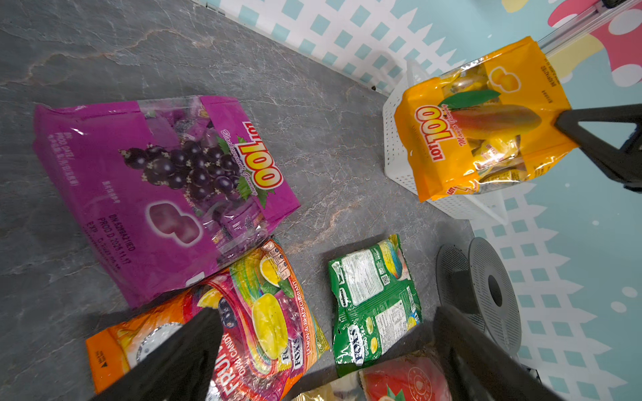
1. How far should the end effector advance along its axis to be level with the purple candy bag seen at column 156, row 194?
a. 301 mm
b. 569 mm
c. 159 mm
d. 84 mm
d
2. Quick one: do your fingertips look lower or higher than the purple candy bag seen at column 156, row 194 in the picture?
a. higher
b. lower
b
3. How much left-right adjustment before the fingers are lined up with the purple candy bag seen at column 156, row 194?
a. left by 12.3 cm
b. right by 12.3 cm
a
